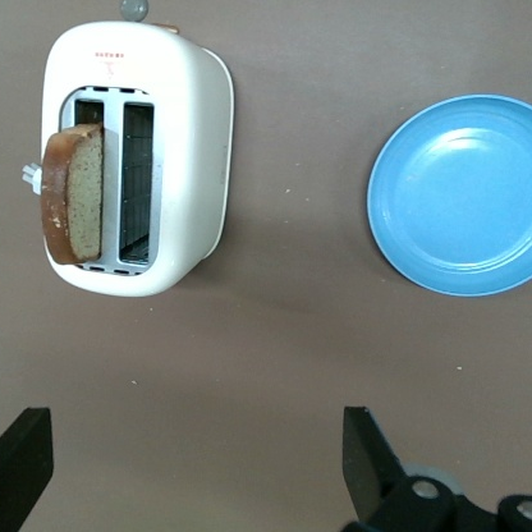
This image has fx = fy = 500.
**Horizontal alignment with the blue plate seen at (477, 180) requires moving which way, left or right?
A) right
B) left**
A)

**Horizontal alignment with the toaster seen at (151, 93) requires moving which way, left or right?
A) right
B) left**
B)

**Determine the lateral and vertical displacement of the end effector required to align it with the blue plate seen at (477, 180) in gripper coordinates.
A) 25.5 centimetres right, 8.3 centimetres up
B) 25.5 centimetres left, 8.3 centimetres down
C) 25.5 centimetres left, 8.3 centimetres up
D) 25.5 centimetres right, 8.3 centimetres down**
A)

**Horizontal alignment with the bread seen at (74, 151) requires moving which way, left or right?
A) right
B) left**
B)

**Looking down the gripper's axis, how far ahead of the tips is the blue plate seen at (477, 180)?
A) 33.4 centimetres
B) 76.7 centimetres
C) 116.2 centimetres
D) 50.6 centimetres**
A)

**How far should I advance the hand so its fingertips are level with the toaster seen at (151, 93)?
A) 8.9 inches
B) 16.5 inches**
A)

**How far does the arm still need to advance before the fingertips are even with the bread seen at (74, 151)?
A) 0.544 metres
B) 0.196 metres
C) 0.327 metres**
B)

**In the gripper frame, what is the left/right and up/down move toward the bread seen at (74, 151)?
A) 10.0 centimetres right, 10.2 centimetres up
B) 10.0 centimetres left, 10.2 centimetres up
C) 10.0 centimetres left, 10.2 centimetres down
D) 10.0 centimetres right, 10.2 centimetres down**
B)

